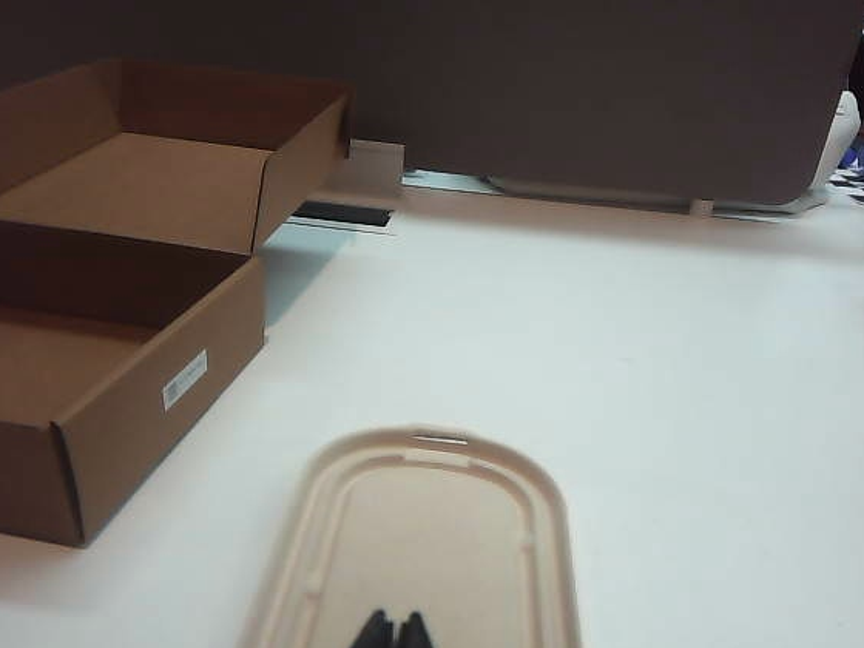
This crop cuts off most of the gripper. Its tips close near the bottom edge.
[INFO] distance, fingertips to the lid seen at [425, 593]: 201 millimetres
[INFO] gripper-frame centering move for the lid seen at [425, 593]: 10 millimetres to the left, 148 millimetres down
